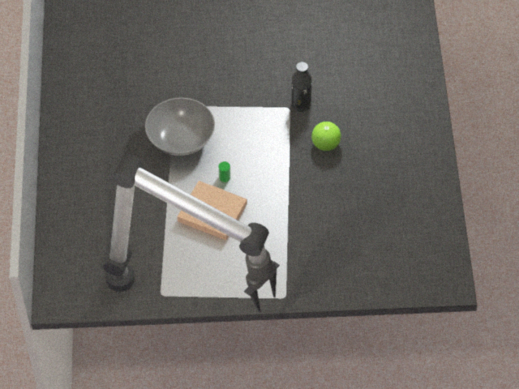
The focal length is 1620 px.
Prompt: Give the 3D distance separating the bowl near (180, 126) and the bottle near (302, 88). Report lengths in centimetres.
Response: approximately 34 centimeters

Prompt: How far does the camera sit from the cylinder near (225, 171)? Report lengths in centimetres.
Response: approximately 422 centimeters

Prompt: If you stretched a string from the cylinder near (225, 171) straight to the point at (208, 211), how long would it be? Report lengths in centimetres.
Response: approximately 55 centimeters

